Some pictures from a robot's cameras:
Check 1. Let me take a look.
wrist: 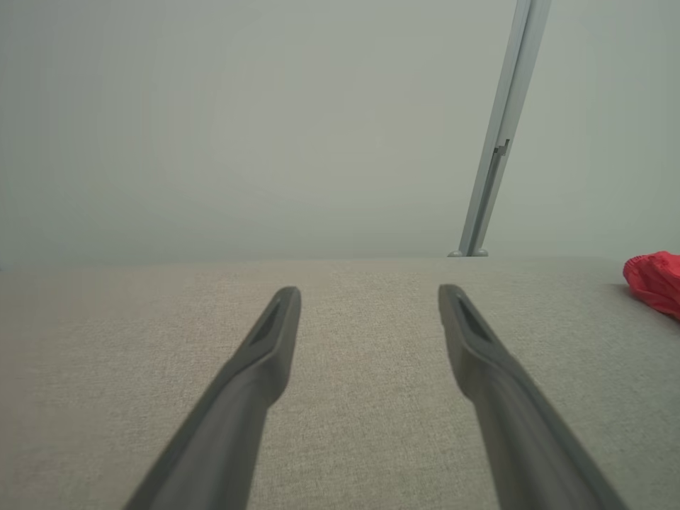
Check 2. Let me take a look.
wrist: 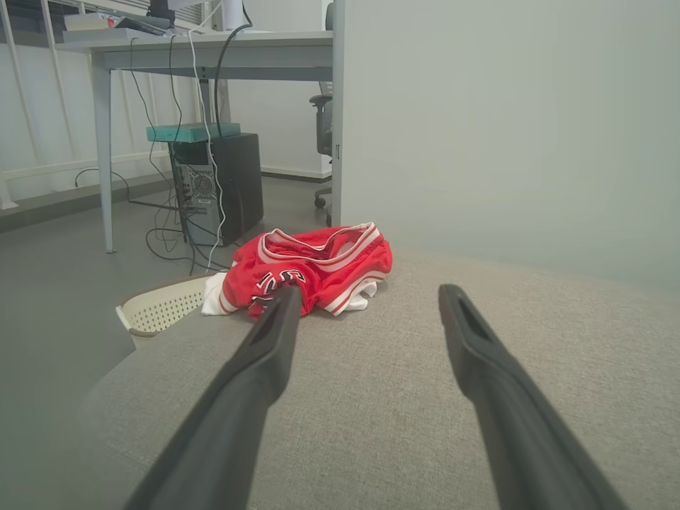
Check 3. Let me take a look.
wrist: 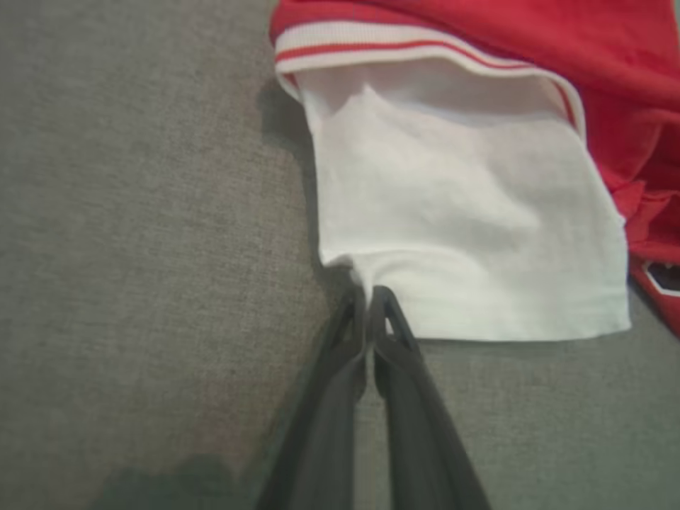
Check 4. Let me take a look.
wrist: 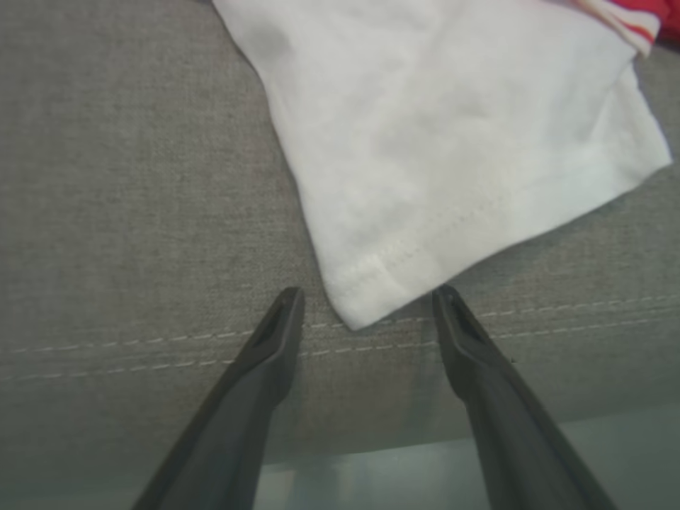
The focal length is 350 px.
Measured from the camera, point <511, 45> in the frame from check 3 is 11 cm away.
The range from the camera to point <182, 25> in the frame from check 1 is 55 cm.
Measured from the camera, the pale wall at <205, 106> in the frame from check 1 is 61 cm away.
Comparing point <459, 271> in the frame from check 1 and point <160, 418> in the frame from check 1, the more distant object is point <459, 271> in the frame from check 1.
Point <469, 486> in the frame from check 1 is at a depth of 18 cm.
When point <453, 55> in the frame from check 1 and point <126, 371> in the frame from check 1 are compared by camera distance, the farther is point <453, 55> in the frame from check 1.
